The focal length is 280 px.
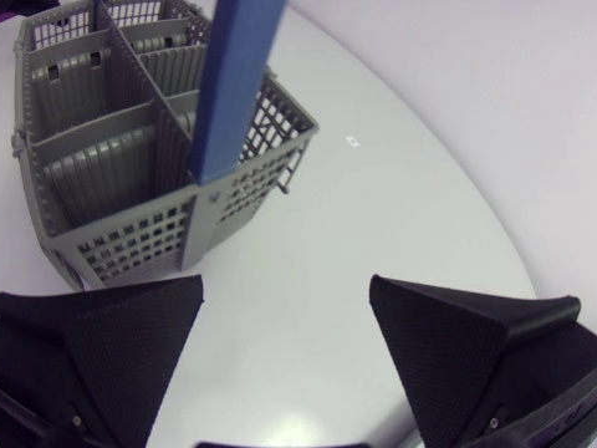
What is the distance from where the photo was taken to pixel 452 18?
383 millimetres

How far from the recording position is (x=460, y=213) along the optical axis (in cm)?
42.4

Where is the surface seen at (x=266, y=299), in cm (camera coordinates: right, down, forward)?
(-2.5, 6.0, 22.1)

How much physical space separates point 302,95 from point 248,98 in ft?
1.057

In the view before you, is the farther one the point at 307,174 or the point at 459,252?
the point at 459,252

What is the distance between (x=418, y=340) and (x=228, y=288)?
167 mm

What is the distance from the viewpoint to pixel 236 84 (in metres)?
0.079

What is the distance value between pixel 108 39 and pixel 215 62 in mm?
164

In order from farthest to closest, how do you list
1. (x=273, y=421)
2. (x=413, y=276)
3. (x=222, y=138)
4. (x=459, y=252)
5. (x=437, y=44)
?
1. (x=437, y=44)
2. (x=459, y=252)
3. (x=413, y=276)
4. (x=273, y=421)
5. (x=222, y=138)

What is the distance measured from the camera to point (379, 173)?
36.6cm

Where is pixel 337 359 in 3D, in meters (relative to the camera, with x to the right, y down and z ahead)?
(0.034, 0.115, 0.221)

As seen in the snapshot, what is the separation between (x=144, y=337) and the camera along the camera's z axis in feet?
0.199

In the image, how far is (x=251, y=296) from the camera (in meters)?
0.216

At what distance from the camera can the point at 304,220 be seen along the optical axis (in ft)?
0.897

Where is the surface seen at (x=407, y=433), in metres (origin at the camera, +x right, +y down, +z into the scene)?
(0.108, 0.208, 0.207)

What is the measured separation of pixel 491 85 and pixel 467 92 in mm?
59

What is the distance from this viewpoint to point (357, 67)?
523 millimetres

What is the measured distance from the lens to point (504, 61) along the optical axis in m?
0.363

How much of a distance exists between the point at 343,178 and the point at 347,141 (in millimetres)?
72

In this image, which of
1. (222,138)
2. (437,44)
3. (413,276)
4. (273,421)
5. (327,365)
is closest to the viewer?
(222,138)

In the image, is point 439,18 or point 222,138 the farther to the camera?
point 439,18

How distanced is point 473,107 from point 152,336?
614 millimetres

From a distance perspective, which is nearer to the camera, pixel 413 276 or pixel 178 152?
pixel 178 152
